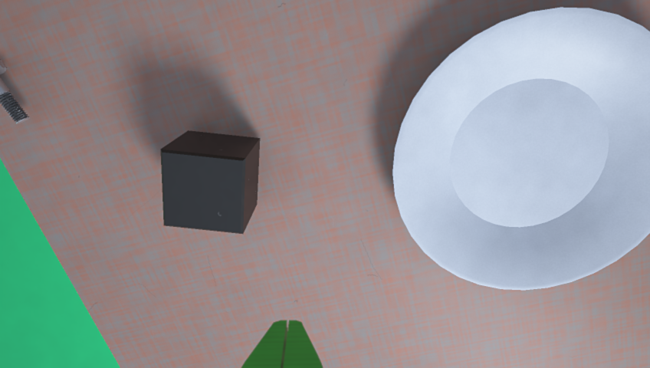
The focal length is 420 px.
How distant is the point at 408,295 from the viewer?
27.8 centimetres

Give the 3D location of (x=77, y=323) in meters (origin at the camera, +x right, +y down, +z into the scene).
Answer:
(-0.649, 0.365, 1.094)

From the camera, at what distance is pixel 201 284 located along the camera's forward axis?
28.0 centimetres

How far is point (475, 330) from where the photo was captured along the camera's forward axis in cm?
28.6

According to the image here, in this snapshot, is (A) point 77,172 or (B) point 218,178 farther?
(A) point 77,172

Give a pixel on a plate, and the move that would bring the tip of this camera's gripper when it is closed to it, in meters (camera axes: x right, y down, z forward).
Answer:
[531,150], offset (0.128, -0.060, 0.117)

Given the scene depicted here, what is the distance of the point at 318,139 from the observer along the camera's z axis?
0.242 meters

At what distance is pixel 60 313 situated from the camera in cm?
108.5

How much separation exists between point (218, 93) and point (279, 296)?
0.138 metres

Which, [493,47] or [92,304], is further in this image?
[92,304]

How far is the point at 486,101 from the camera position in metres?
0.227

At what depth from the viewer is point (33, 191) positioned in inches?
10.25

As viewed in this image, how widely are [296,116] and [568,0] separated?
15.3 centimetres

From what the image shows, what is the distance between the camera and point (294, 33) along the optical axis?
0.222m

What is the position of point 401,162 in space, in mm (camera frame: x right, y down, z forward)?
(41, -12, 226)

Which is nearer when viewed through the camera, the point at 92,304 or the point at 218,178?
the point at 218,178

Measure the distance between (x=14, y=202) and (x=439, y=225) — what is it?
1080 millimetres

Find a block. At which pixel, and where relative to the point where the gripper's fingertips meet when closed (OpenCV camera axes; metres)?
(210,181), offset (-0.047, -0.042, 0.090)

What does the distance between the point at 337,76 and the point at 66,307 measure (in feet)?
3.771
